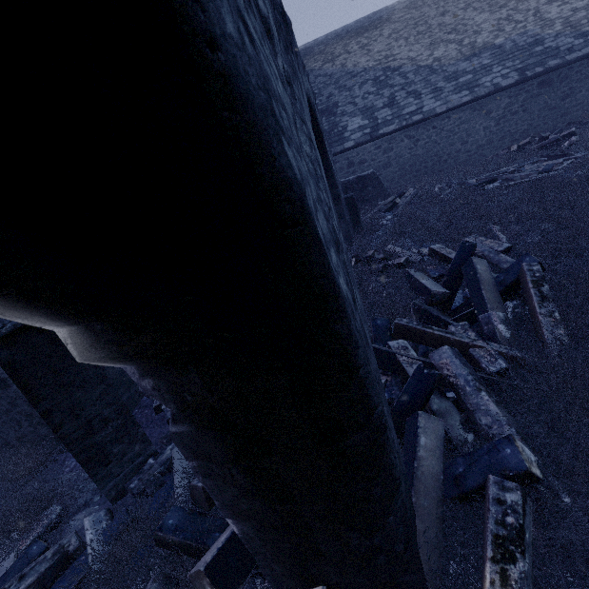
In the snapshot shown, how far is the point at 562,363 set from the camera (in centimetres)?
248

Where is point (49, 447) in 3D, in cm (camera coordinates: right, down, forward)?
(-356, 222, 436)

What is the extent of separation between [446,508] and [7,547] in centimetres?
389

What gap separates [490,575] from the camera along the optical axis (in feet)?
4.75

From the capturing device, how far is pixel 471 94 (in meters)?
13.0

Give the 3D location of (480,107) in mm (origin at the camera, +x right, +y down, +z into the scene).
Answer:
(7988, -8032, 13209)

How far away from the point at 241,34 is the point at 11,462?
19.7ft

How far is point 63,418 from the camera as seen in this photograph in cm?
292

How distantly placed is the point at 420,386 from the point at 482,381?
0.57 meters

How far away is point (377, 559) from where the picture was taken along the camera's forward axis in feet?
4.86

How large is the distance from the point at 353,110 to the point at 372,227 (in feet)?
28.0

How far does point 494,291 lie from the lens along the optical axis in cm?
364

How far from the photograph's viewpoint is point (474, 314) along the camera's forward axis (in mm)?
3825

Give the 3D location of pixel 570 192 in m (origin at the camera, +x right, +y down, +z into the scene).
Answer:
(5.36, -1.98, 5.98)

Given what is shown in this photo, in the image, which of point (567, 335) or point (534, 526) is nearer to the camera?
point (534, 526)

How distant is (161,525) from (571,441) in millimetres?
2816

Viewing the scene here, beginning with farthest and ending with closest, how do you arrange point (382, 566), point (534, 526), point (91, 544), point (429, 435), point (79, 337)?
1. point (91, 544)
2. point (429, 435)
3. point (534, 526)
4. point (382, 566)
5. point (79, 337)

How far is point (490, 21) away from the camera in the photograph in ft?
47.0

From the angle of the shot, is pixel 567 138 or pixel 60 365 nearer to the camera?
pixel 60 365

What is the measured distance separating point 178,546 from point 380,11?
2378cm

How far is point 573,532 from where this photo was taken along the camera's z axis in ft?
5.41

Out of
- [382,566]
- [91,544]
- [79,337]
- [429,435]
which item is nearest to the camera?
[79,337]
